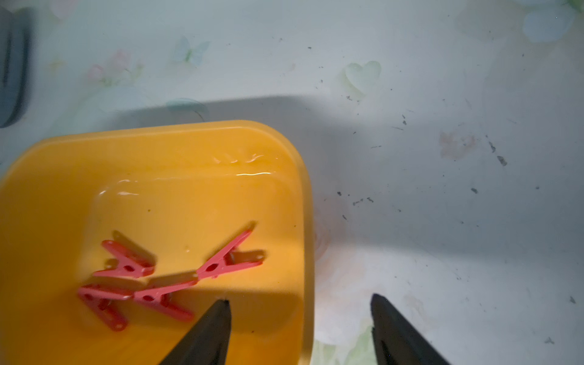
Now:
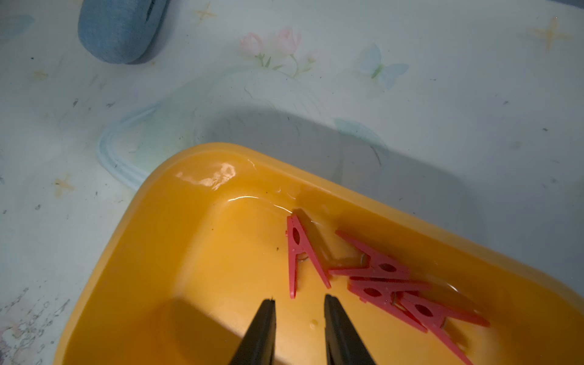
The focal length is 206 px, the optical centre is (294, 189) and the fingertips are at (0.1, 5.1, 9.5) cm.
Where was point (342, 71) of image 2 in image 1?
[164, 65]
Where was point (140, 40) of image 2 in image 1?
[4, 103]
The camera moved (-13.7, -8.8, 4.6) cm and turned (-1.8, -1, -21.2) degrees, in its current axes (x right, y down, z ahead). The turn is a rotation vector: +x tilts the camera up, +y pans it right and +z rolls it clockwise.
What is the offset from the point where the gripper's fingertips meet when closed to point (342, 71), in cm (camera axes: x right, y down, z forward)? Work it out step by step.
Match in image 1: (164, 65)
Lens distortion: small
Corrected for the turn = (164, 65) rotated by (1.8, 1, 21.2) degrees = (221, 18)
Shift in x = 221 - 342 = -121 px
Pixels from centre = 221 - 294 = -73 px
Depth = (focal length * move right - pixels from centre * move ahead) / shift = (206 * (-13.7) - (-73) * 4.6) / (-121) = (-2822.2 - (-335.8)) / (-121) = -2486.4 / (-121) = 20.5 cm
Right of the camera: about 4.8 cm
Down from the camera: about -11.0 cm
From the fingertips = (right, down, depth) - fingertips = (4.8, -11.0, 20.5) - (0.1, 5.1, 9.5) = (4.7, -16.1, 11.0) cm
Between the fingers? no
